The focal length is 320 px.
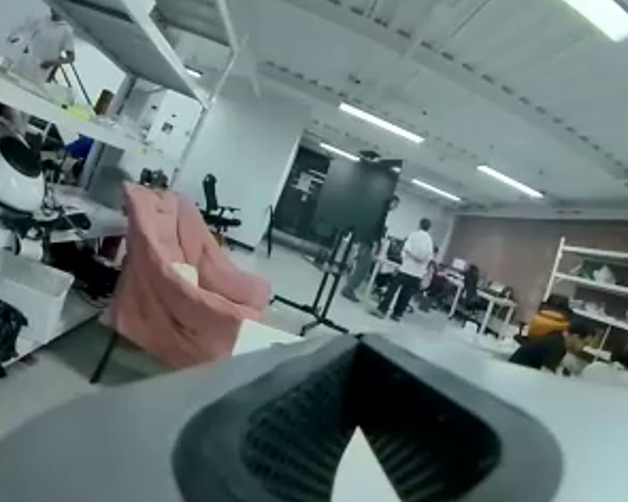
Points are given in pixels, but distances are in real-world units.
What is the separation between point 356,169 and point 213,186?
2788mm

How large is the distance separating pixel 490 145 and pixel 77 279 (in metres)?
4.812

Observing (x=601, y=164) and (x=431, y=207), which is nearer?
(x=601, y=164)

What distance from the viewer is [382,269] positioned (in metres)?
5.010

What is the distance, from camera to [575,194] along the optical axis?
157.70 inches

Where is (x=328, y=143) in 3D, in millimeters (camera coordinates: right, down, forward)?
(223, -1745, 5020)

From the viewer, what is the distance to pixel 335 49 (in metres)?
3.127

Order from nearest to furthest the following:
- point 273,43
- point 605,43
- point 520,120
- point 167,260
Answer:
point 167,260
point 605,43
point 520,120
point 273,43

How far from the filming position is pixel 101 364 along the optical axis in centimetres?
130.6

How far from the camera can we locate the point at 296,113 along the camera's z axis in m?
4.849

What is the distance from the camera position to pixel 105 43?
4.129 ft

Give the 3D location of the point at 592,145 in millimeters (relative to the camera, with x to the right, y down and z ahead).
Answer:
(3216, -1087, 2755)

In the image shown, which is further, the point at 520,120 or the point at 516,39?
the point at 520,120

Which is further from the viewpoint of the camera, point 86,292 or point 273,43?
point 273,43

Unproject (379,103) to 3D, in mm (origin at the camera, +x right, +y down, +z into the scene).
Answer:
(912, -2074, 4116)

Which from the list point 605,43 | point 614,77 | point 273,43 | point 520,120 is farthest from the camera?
point 273,43

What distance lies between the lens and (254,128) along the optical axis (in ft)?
15.970

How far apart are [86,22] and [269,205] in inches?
160.64

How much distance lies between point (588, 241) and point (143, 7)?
5.602 meters

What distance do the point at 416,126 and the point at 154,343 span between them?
14.684 ft

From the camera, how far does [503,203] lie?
15.953 ft

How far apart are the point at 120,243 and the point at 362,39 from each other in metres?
2.592

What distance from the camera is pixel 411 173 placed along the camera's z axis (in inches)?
193.88
